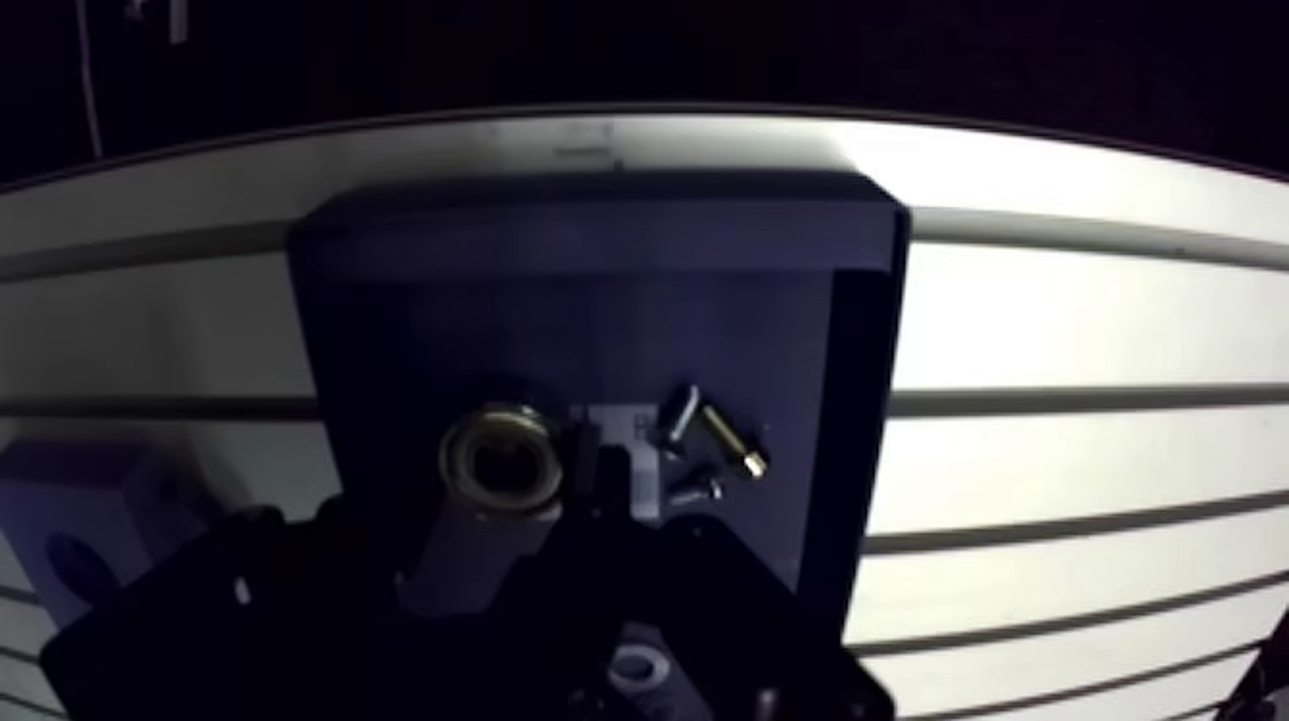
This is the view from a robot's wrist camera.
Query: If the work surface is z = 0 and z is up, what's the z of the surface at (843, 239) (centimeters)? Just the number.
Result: 3.0
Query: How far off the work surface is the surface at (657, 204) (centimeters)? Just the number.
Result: 3.0
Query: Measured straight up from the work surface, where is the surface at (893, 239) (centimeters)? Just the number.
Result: 2.9
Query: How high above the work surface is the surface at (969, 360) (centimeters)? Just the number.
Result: 0.0
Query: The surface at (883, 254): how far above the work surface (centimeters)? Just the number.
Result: 3.0
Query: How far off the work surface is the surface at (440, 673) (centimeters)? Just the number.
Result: 10.5
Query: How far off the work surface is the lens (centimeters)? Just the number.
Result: 16.5
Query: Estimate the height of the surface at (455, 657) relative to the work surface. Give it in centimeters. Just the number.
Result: 10.2
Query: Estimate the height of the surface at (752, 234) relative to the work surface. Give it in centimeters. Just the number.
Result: 3.0
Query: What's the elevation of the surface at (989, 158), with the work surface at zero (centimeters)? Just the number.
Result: 0.0
